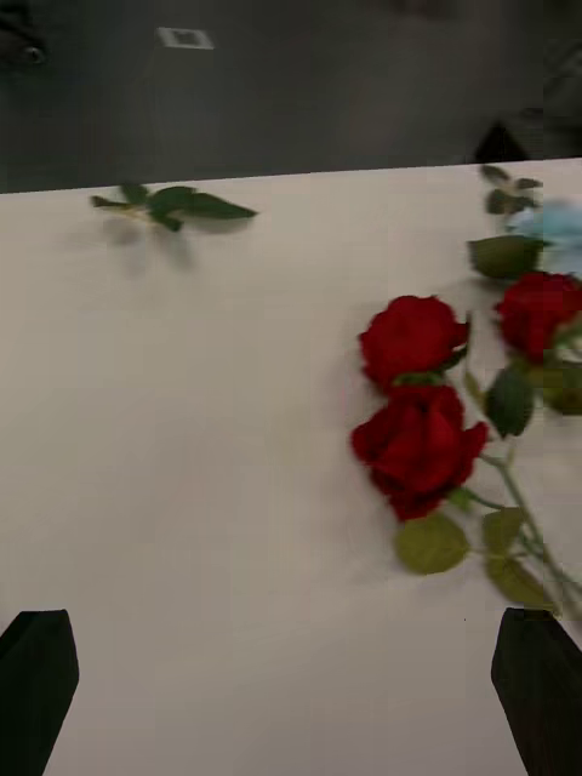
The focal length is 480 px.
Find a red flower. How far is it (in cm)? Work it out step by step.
Pixel: (421, 445)
Endpoints: (376, 484), (461, 404)
Span in pixels = sqrt((461 - 376)^2 + (484 - 404)^2) = 117 px
Actual span: about 8.3 cm
Distance = focal length * actual span / span in pixels = 480 * 8.3 / 117 = 34.1 cm
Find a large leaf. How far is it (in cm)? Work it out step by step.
Pixel: (435, 542)
Endpoints: (423, 517), (439, 571)
Span in pixels = sqrt((439 - 423)^2 + (571 - 517)^2) = 56 px
Actual span: about 3.9 cm
Distance = focal length * actual span / span in pixels = 480 * 3.9 / 56 = 33.4 cm
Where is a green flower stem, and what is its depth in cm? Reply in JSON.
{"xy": [558, 577], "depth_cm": 35.4}
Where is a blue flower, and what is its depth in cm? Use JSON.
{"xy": [563, 227], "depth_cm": 44.6}
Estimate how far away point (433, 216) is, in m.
0.553
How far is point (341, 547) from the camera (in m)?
0.322
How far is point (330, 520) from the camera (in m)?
0.329
